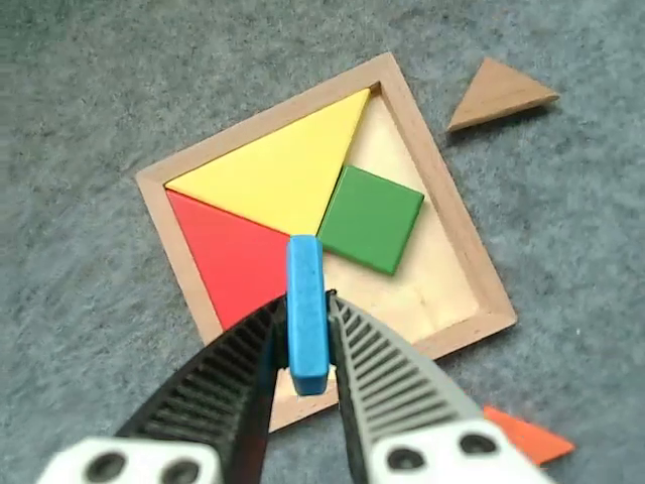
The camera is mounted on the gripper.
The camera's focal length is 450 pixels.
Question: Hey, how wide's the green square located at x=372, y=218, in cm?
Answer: 3.5

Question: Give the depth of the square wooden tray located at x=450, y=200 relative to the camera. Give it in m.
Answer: 0.186

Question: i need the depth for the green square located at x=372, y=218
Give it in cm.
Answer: 18.6

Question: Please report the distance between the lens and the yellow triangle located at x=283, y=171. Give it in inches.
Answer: 7.5

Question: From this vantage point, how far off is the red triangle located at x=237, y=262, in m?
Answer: 0.189

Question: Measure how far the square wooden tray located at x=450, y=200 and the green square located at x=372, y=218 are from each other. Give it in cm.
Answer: 3.3

